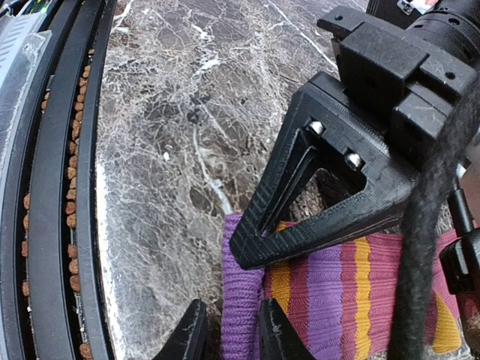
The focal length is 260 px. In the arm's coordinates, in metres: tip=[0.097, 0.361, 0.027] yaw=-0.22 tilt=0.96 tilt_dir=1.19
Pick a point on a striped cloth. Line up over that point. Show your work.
Striped cloth: at (334, 292)
Spot straight below the gripper: (230, 310)
Error right in the picture: about 0.055 m
Error up in the picture: about 0.005 m
Picture right, in the arm's axes = (cos(yaw), sin(yaw)) = (cos(-0.22), sin(-0.22)) = (0.976, -0.218)
Picture up, in the arm's axes = (-sin(yaw), cos(yaw)) = (0.218, 0.976)
Move = error right * picture right + error up * picture up = 0.055 * (0.976, -0.218) + 0.005 * (0.218, 0.976) = (0.055, -0.007) m
New position = tip + move = (0.097, 0.361) + (0.055, -0.007) = (0.152, 0.354) m
Length of the move = sqrt(0.055^2 + (-0.007)^2) = 0.055 m
Lined up before the move (within 0.02 m)? 0.055 >= 0.02, so no
